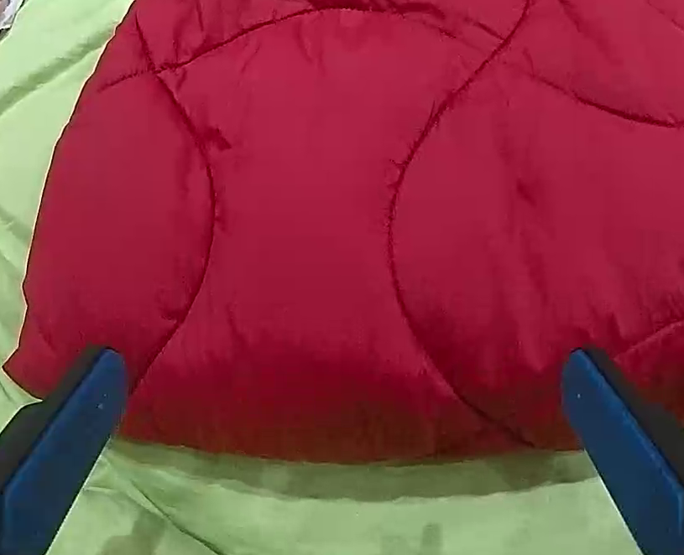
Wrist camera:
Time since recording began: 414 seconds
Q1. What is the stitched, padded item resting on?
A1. A light green cloth

Q2. depth from camera for the red quilted comforter at x=451, y=170
A2. The distance from the camera to the red quilted comforter at x=451, y=170 is 16cm.

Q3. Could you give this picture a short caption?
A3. Gripper reaching toward quilted bedding

Q4. Is the spot at x=644, y=182 at a shallower depth than the spot at x=97, y=125?
A4. Yes.

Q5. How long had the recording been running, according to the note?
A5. The recording had been running for 414 seconds.

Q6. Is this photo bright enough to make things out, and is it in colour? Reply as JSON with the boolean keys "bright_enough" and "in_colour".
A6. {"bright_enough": true, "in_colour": true}

Q7. Range to the spot at x=567, y=8?
A7. The spot at x=567, y=8 lies at roughly 19cm from the camera.

